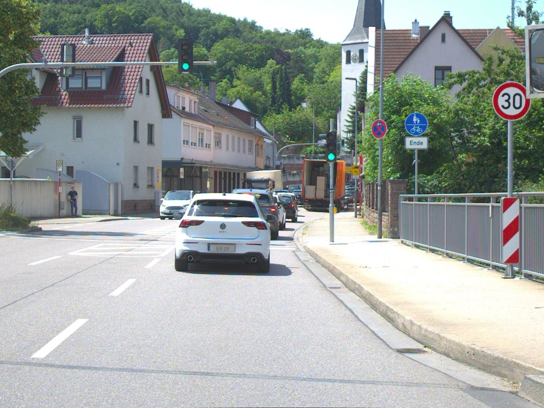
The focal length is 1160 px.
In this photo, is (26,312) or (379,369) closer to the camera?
(379,369)

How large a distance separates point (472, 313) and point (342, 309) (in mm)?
2360

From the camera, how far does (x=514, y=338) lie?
1050 cm

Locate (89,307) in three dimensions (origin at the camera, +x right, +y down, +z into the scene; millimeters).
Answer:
(-2275, 1281, 14559)

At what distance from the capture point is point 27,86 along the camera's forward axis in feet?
128

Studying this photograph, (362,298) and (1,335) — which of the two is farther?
(362,298)

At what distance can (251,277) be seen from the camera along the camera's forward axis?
20.2 m

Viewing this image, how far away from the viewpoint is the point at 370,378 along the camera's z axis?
9162mm

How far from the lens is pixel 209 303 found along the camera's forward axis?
1521 cm

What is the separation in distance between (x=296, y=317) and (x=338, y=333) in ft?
5.49

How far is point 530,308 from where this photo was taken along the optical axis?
526 inches

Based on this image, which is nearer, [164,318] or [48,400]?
[48,400]

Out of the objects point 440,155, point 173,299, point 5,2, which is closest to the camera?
point 173,299

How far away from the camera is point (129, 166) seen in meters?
73.2

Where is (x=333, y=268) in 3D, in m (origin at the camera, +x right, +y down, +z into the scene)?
(1.22, 1.26, 23.06)

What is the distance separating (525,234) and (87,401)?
35.5ft

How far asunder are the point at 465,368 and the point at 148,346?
303cm

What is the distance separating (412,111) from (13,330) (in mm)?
19557

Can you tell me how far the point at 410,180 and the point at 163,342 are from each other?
79.9 feet

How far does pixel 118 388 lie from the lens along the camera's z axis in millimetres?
8788

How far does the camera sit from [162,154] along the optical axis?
79161mm

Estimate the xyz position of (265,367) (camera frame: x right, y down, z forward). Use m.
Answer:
(-0.06, 1.35, 9.67)

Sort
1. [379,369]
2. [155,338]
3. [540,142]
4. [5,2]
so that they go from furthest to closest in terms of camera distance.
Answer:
[5,2], [540,142], [155,338], [379,369]
